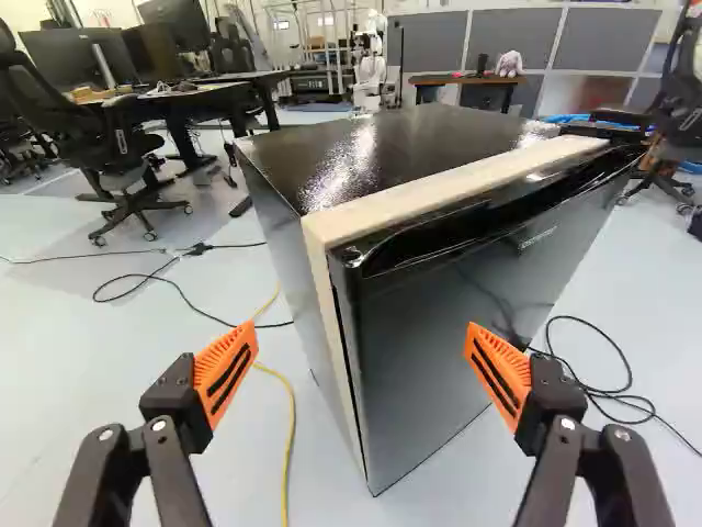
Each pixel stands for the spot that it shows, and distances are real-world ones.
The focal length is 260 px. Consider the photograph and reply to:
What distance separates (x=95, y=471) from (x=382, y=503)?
30.86 inches

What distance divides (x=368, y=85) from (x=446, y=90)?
95.8cm

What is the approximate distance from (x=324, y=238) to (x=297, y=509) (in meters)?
0.788

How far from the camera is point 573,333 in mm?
1036

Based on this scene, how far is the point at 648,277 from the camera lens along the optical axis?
4.137 feet

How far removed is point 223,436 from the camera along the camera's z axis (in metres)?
0.794

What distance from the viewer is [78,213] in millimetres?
2088

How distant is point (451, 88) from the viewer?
2.858m

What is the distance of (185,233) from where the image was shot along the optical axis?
1751mm

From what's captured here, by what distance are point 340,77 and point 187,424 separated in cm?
618.3

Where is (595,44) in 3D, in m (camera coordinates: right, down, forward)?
(2.273, -2.219, 2.445)

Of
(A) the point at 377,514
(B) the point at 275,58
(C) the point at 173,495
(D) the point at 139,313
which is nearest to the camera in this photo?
(C) the point at 173,495

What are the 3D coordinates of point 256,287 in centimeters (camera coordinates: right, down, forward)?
(-52.6, 7.2, 130.7)

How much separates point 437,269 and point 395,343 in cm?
8.6

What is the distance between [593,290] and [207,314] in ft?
5.837

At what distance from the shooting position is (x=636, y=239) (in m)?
1.503

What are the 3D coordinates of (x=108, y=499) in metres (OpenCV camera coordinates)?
(-0.087, 0.077, 0.085)

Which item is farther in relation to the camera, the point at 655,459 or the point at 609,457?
the point at 655,459

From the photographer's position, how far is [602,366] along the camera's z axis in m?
0.924

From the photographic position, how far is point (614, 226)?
1.616 meters

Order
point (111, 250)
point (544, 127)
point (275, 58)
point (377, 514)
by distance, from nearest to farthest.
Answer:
point (544, 127) → point (377, 514) → point (111, 250) → point (275, 58)

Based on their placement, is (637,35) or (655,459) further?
(637,35)

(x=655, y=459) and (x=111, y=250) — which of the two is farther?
(x=111, y=250)
